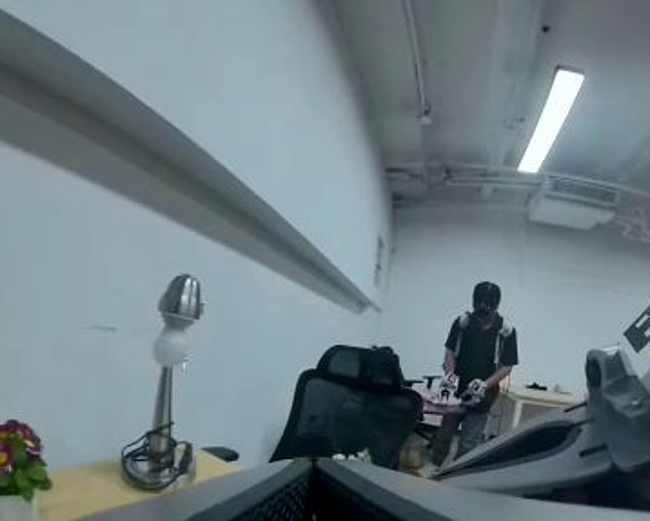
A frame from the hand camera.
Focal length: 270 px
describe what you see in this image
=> A person in dark clothes stands at the back of a white-walled room, with a black mesh office chair, a metal lamp and a flowering plant nearer the camera and grey robotic-looking equipment in the foreground.
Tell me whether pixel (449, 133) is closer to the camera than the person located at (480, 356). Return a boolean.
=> false
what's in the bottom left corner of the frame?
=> a potted plant with dark red flowers
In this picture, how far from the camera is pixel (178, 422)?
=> ~74.3 centimeters
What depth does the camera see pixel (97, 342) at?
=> ~53.8 centimeters
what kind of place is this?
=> It's an indoor room with plain white walls and exposed pipes along the ceiling.
